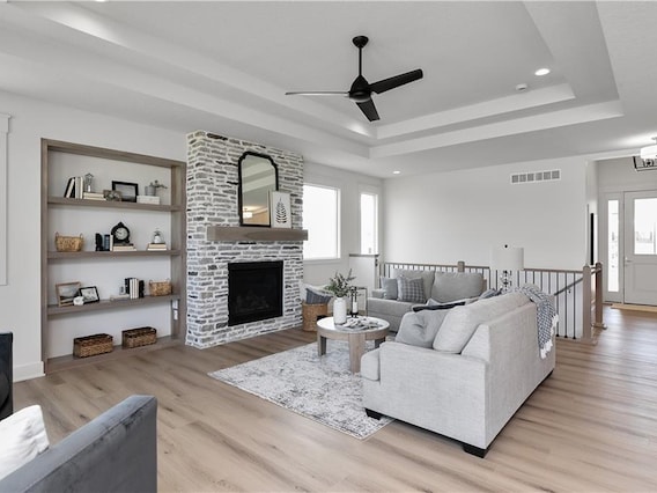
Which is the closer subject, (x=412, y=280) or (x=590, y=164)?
(x=412, y=280)

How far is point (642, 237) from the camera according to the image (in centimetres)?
844

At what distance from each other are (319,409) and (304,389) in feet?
1.46

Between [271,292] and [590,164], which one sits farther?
[590,164]

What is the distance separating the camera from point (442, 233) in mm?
8363

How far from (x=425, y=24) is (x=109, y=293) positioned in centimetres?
450

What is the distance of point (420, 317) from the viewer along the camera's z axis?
3.13m

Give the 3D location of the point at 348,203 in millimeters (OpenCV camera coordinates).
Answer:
(407, -890, 8212)

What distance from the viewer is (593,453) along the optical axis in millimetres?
2700

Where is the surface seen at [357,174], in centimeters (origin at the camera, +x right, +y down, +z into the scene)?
(61, -152, 840)

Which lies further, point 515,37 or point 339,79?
point 339,79

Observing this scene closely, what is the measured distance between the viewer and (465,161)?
7205mm

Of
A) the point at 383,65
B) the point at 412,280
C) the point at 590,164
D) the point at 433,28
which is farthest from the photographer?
the point at 590,164

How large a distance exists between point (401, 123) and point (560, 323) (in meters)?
3.89

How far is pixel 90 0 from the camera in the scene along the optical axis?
2.93m

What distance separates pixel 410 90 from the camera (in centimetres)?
481

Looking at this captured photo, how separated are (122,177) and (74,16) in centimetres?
220

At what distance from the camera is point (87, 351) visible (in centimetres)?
440

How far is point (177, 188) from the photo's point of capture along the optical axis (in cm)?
533

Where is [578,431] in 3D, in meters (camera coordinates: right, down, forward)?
(1.83, 1.35, 3.00)

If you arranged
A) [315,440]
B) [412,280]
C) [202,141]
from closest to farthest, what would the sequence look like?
[315,440], [202,141], [412,280]

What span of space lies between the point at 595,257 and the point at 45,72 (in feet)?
31.6

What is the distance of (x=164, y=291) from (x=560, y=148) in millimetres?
6209
